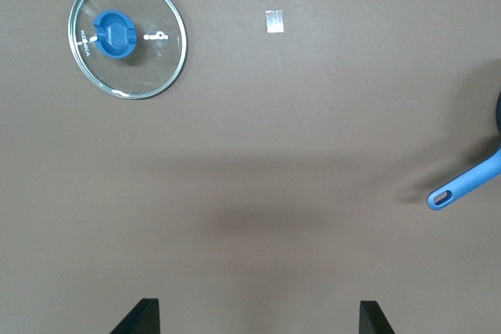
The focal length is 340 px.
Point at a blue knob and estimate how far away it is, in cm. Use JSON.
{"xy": [117, 38], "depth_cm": 45.9}
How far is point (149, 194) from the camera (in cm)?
57.3
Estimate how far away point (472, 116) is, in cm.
54.9
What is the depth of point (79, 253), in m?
0.600
